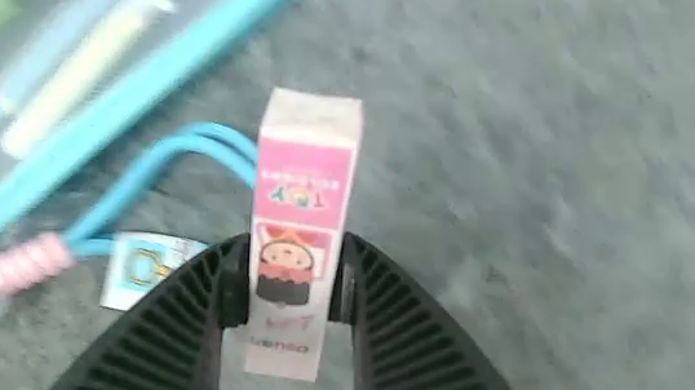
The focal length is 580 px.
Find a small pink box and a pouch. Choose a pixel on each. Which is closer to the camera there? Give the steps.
Small pink box: pixel (305, 162), depth: about 10.2 cm
Pouch: pixel (97, 20), depth: about 22.3 cm
Comparison: 10.2 < 22.3
Closer to the camera: small pink box
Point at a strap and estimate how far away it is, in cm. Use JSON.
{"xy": [169, 151], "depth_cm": 21.5}
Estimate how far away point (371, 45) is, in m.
0.245
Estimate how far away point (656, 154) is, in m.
0.262
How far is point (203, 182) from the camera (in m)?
0.219
